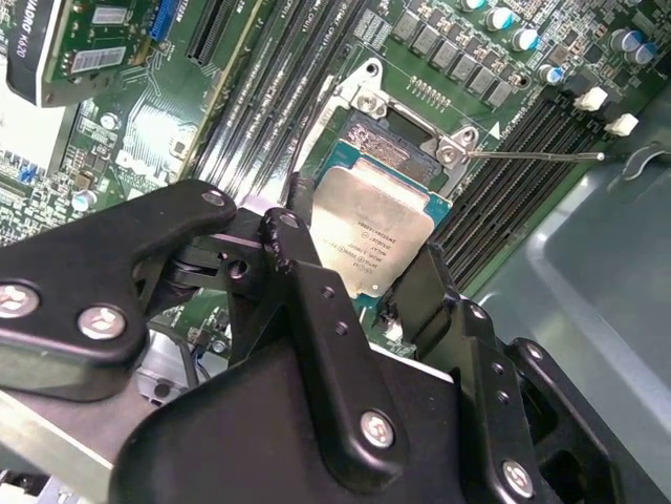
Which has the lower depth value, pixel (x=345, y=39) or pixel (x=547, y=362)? pixel (x=547, y=362)
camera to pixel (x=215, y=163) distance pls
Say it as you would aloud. twenty centimetres
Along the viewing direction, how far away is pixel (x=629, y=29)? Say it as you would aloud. eighteen centimetres
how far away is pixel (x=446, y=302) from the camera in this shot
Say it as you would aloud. twelve centimetres
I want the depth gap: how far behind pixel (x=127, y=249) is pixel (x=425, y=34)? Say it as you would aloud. ten centimetres
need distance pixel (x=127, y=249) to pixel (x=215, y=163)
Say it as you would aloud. fourteen centimetres
